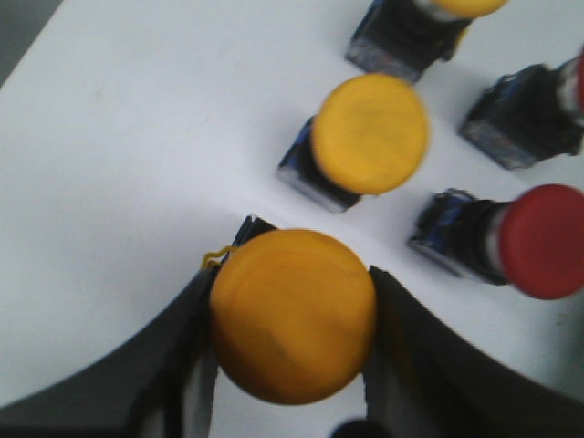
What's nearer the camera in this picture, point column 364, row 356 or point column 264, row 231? point column 364, row 356
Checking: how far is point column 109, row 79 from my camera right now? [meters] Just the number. 0.200
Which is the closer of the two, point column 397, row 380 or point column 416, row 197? point column 397, row 380
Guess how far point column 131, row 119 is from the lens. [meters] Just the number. 0.200
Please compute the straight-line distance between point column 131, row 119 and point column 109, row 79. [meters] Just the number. 0.020
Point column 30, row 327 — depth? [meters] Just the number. 0.186
